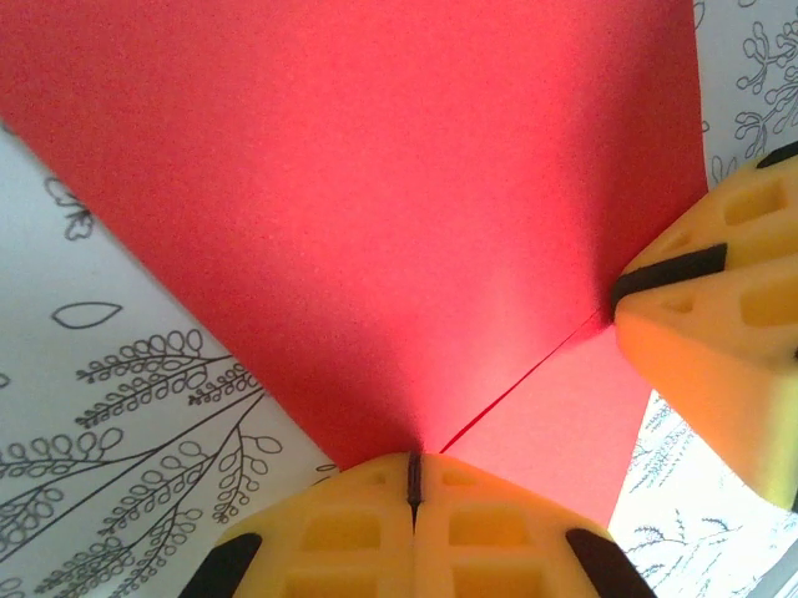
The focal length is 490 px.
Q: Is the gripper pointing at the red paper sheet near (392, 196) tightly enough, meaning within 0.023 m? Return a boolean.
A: False
